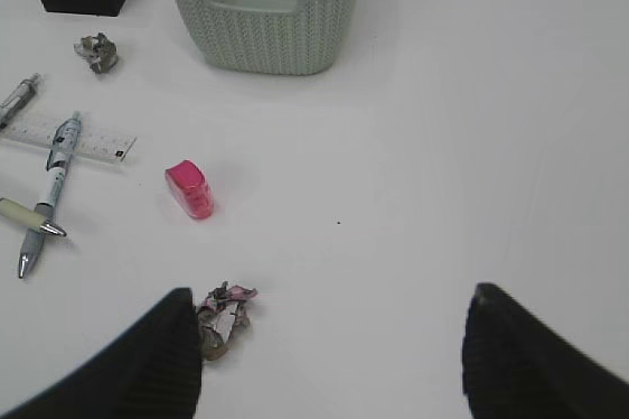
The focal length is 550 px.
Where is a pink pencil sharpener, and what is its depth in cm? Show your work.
Pixel: (188, 188)
Endpoints: (178, 164), (205, 219)
Span in the image = sqrt((205 - 178)**2 + (219 - 164)**2) = 61 px
Physical span ~ 4.3 cm
Distance = focal length * physical span / span in the image = 550 * 4.3 / 61 = 38.8 cm
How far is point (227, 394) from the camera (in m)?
0.326
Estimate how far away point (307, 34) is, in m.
0.441
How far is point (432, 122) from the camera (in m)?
0.461
